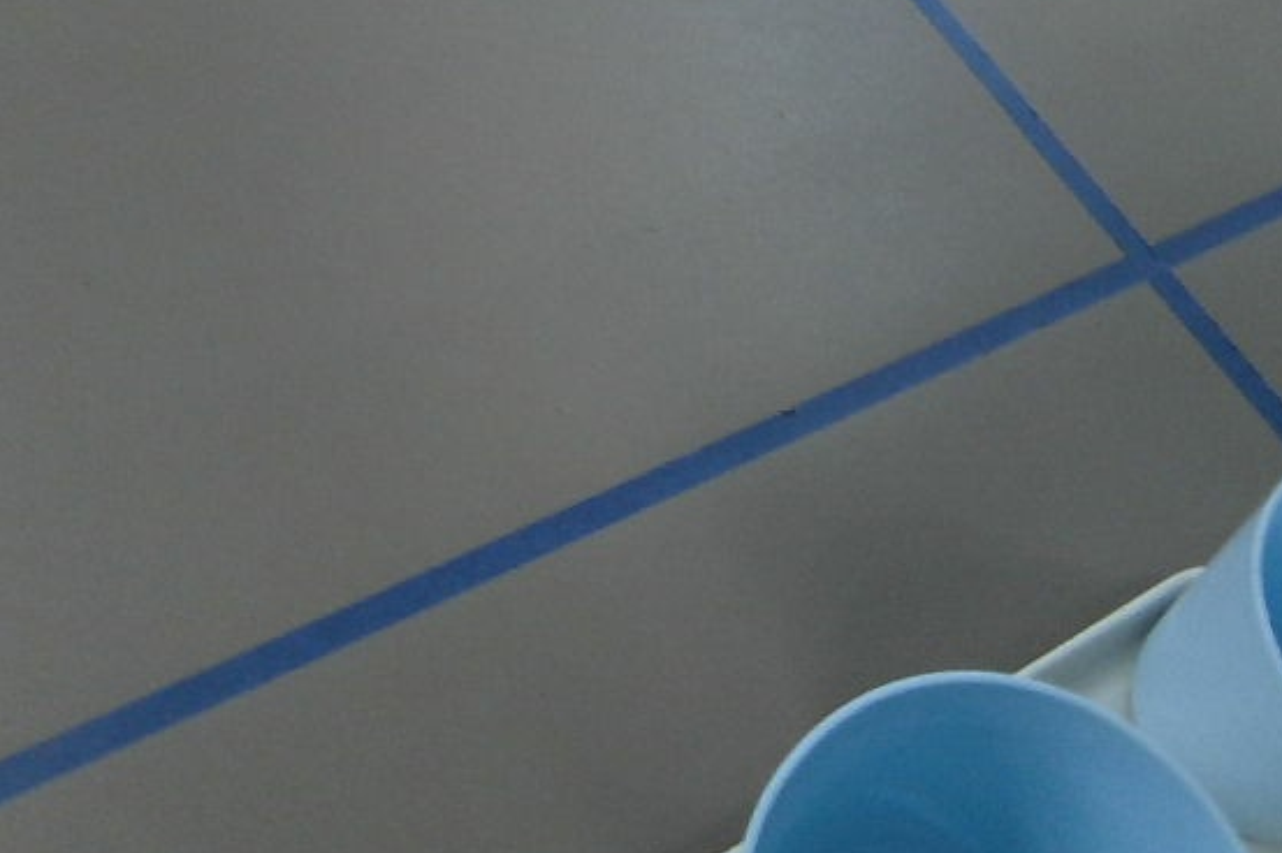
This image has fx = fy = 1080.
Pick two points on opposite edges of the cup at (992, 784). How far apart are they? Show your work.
True size: about 7.3 cm
Endpoints: (768, 784), (1192, 784)
Apparent size = 1192 - 768 = 424 px
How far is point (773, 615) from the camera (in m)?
0.269
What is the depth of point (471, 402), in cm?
29.4
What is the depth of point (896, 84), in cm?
35.9
